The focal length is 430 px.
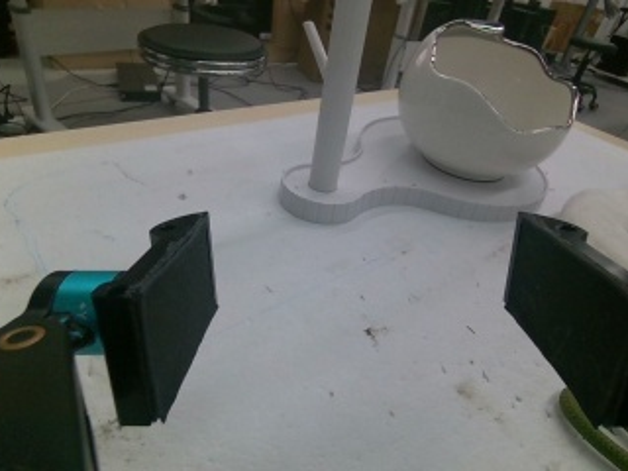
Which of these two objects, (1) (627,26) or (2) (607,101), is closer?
(2) (607,101)

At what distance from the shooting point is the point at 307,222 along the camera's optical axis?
282 millimetres

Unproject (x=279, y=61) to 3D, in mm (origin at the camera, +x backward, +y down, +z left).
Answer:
(-2803, -1142, 225)

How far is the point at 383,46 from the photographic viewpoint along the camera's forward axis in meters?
2.430

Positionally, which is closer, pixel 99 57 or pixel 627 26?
pixel 99 57

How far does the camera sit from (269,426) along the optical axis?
6.57 inches

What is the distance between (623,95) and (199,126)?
4.302m

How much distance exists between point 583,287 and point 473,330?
0.512 ft

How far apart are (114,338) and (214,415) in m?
0.111

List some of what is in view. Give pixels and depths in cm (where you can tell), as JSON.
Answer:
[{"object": "green cord", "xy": [601, 438]}, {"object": "bowl", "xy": [485, 101], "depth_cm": 28.1}]

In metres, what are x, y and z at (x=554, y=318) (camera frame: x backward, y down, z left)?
(-0.087, 0.017, -0.050)

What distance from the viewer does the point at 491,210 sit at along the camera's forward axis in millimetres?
315

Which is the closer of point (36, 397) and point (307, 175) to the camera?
point (36, 397)

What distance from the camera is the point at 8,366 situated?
2.25 inches

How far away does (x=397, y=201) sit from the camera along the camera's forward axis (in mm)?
317

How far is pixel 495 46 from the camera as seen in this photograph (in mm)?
342

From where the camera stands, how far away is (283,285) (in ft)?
0.759

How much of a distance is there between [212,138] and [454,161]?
0.650 feet
